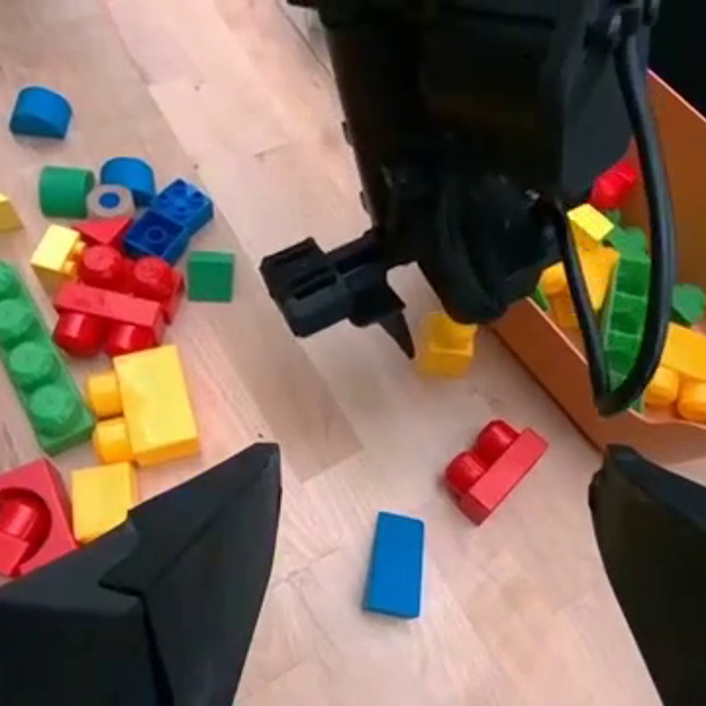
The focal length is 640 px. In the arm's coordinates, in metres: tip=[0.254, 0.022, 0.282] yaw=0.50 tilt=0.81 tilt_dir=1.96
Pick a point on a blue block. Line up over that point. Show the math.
Blue block: pixel (393, 585)
Where the gripper would land: (341, 599)
Offset right in the picture ≈ 0.028 m
Offset up in the picture ≈ 0.006 m
Picture right, in the arm's axes = (cos(yaw), sin(yaw)) = (cos(0.50), sin(0.50)) = (0.878, 0.479)
Picture up, in the arm's axes = (-sin(yaw), cos(yaw)) = (-0.479, 0.878)
Move = offset right · picture right + offset up · picture up = 0.028 · (0.878, 0.479) + 0.006 · (-0.479, 0.878) = (0.022, 0.019) m
New position = tip + move = (0.254, 0.022) + (0.022, 0.019) = (0.276, 0.041) m
Length of the move = √(0.022² + 0.019²) = 0.029 m
Already lined up (within 0.02 m)? 0.029 ≥ 0.02, so no
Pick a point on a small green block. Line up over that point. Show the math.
Small green block: pixel (210, 265)
Where the gripper would land: (341, 599)
Offset right in the picture ≈ -0.097 m
Offset up in the picture ≈ 0.213 m
Picture right, in the arm's axes = (cos(yaw), sin(yaw)) = (cos(0.50), sin(0.50)) = (0.878, 0.479)
Picture up, in the arm's axes = (-sin(yaw), cos(yaw)) = (-0.479, 0.878)
Move = offset right · picture right + offset up · picture up = -0.097 · (0.878, 0.479) + 0.213 · (-0.479, 0.878) = (-0.187, 0.141) m
New position = tip + move = (0.254, 0.022) + (-0.187, 0.141) = (0.067, 0.163) m
Length of the move = √((-0.187)² + 0.141²) = 0.234 m
Already lined up (within 0.02 m)? 0.234 ≥ 0.02, so no
